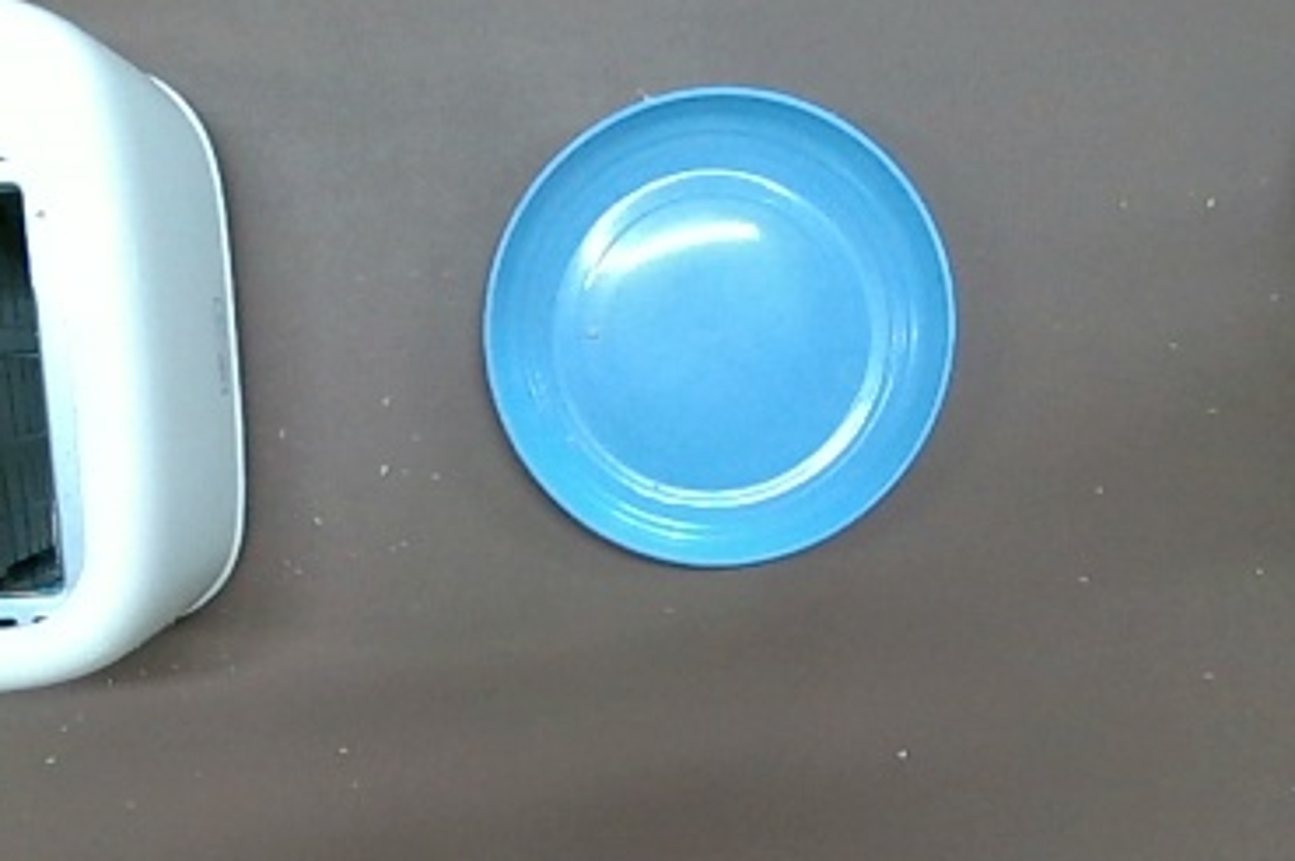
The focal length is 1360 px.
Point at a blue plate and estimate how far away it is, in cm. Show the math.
Position in the image: (719, 334)
Edge pixels: (719, 89), (719, 565)
Span in pixels = 565 - 89 = 476 px
Physical span ≈ 19.8 cm
Depth = focal length * physical span / span in pixels = 1360 * 19.8 / 476 = 56.6 cm
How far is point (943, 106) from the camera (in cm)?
58.4
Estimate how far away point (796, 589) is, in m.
0.61
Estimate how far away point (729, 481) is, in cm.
59.5
